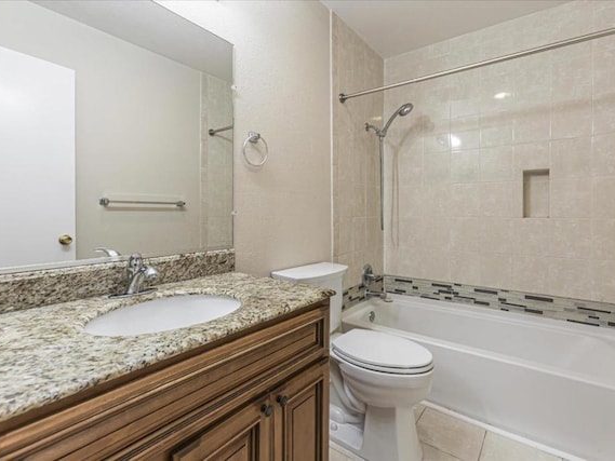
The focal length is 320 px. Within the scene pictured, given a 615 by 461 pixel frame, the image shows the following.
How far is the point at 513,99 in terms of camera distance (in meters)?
2.05

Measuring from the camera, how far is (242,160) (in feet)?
4.76

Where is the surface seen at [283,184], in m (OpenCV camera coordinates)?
(-0.13, -0.25, 1.68)

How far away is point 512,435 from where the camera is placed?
1.52m

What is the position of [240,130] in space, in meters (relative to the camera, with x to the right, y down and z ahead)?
(-0.30, -0.46, 1.44)

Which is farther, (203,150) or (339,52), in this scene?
(339,52)

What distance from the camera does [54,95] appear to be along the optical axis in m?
0.90

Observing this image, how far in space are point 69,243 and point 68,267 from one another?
69 millimetres

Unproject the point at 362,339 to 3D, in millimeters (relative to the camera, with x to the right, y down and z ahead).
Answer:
(278, 549, 1591)

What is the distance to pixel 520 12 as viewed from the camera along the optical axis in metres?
1.97

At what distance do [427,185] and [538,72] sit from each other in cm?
95

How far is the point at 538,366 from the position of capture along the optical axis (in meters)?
1.48

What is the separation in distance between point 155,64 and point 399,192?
6.31 ft

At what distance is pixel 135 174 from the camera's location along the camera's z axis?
42.9 inches

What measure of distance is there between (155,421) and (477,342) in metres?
2.12

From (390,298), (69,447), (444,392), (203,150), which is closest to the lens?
(69,447)

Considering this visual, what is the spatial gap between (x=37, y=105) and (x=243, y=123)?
0.75 m

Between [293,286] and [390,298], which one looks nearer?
[293,286]

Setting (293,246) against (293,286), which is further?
(293,246)

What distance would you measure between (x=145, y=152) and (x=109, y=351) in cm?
76

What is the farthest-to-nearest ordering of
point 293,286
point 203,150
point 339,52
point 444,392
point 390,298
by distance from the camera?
1. point 390,298
2. point 339,52
3. point 444,392
4. point 203,150
5. point 293,286

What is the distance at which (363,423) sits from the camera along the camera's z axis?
5.18 feet

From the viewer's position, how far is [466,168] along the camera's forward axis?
2.23m
